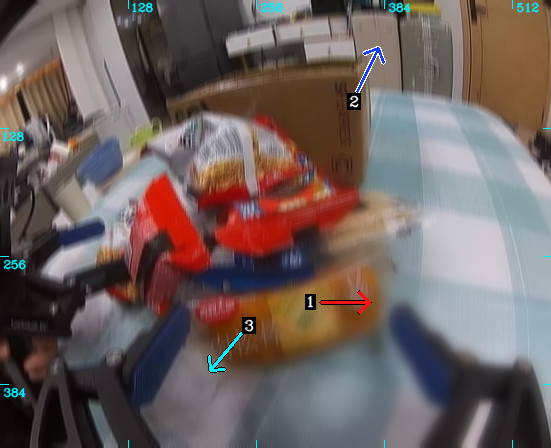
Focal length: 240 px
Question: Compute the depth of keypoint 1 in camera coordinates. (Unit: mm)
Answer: 116 mm

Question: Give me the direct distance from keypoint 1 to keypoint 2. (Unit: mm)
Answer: 1809 mm

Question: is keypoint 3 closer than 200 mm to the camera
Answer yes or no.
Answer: yes

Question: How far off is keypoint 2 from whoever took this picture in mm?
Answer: 1234 mm

